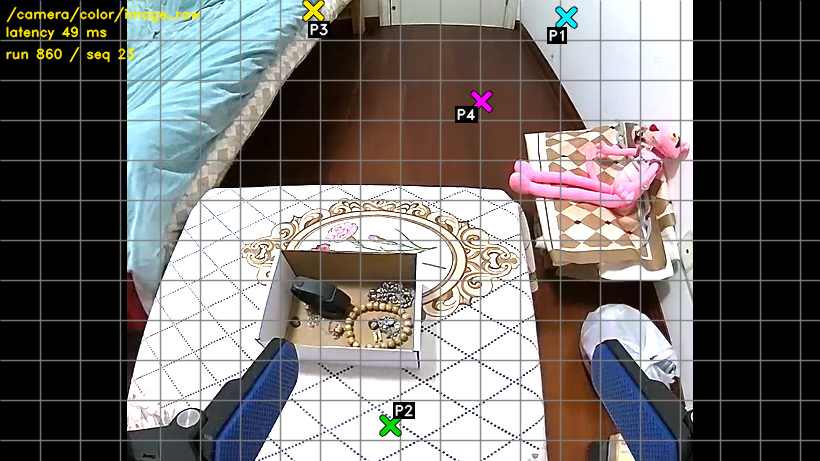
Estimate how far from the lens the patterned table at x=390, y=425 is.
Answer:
Its depth is about 35.4 cm.
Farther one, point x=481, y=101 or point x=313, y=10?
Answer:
I'd go with point x=481, y=101.
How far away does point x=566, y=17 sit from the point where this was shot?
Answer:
130.4 cm, roughly.
